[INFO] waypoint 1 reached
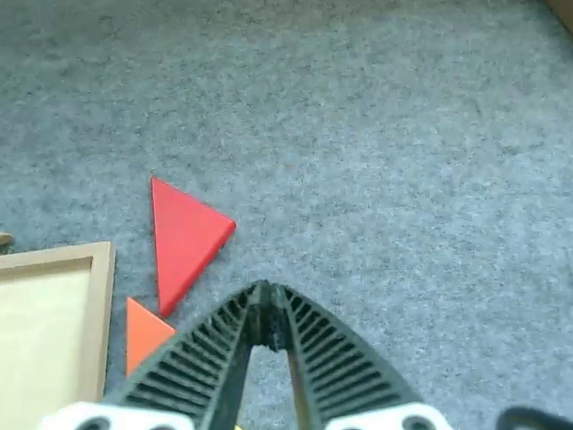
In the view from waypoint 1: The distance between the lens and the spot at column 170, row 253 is 23.5cm.
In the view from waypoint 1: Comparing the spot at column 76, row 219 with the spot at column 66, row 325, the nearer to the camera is the spot at column 66, row 325.
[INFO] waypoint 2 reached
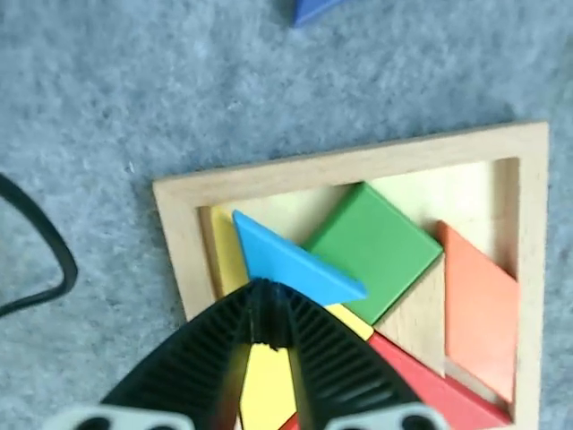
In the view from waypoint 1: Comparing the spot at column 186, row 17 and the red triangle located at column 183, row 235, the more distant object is the spot at column 186, row 17.
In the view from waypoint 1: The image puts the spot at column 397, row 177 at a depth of 26.9cm.
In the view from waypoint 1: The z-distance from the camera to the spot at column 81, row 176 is 27.7cm.
